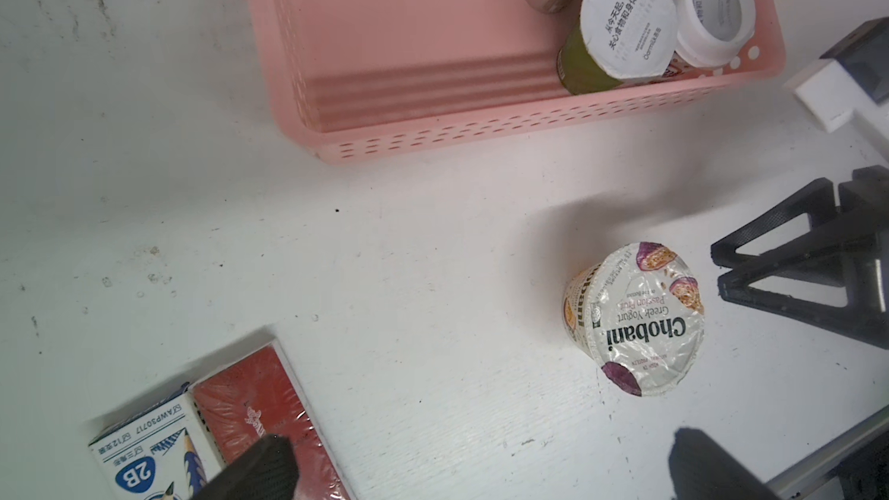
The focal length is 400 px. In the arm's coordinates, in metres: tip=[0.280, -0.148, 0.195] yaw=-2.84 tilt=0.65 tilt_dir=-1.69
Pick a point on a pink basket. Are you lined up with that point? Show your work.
Pink basket: pixel (407, 47)
Going straight down, the gripper lands at: (404, 336)
Gap right in the image ≈ -0.002 m
Gap up in the image ≈ 0.192 m
Image right, in the arm's axes = (cos(yaw), sin(yaw)) = (cos(-2.84), sin(-2.84)) = (-0.955, -0.297)
Image up, in the arm's axes = (-sin(yaw), cos(yaw)) = (0.297, -0.955)
Move = gap right × image right + gap up × image up = -0.002 × (-0.955, -0.297) + 0.192 × (0.297, -0.955) = (0.059, -0.183) m
Goal = tip + move = (0.280, -0.148) + (0.059, -0.183) = (0.339, -0.331) m
Distance to move = √(0.059² + (-0.183)²) = 0.192 m
Lined up (within 0.02 m)? 0.192 ≥ 0.02, so no
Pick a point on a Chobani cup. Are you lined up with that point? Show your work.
Chobani cup: pixel (632, 304)
Going straight down, the gripper lands at: (404, 336)
Gap right in the image ≈ 0.130 m
Gap up in the image ≈ 0.022 m
Image right, in the arm's axes = (cos(yaw), sin(yaw)) = (cos(-2.84), sin(-2.84)) = (-0.955, -0.297)
Image up, in the arm's axes = (-sin(yaw), cos(yaw)) = (0.297, -0.955)
Move = gap right × image right + gap up × image up = 0.130 × (-0.955, -0.297) + 0.022 × (0.297, -0.955) = (-0.118, -0.060) m
Goal = tip + move = (0.280, -0.148) + (-0.118, -0.060) = (0.162, -0.208) m
Distance to move = √((-0.118)² + (-0.060)²) = 0.132 m
Lined up (within 0.02 m)? 0.132 ≥ 0.02, so no
